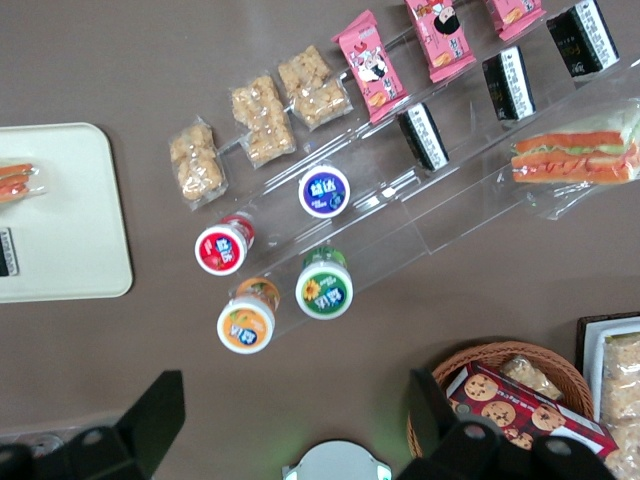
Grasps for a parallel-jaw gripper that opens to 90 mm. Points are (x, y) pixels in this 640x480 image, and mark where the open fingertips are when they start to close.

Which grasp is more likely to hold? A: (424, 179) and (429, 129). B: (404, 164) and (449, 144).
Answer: B

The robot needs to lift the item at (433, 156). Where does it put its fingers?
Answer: [[402, 152], [442, 131]]

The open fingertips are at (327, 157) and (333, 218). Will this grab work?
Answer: Yes

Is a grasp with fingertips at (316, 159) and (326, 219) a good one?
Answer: Yes

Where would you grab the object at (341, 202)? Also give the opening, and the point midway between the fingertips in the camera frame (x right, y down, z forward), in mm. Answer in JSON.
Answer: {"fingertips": [[291, 188], [357, 188]], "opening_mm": 74, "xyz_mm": [0, -58, 437]}

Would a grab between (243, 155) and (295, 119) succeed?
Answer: Yes

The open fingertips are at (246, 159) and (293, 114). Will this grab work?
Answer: Yes

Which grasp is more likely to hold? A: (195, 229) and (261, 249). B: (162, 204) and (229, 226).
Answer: A

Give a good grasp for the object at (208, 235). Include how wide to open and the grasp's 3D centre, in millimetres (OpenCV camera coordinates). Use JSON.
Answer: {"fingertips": [[202, 221], [250, 267]], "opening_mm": 76, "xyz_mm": [-114, 5, 451]}

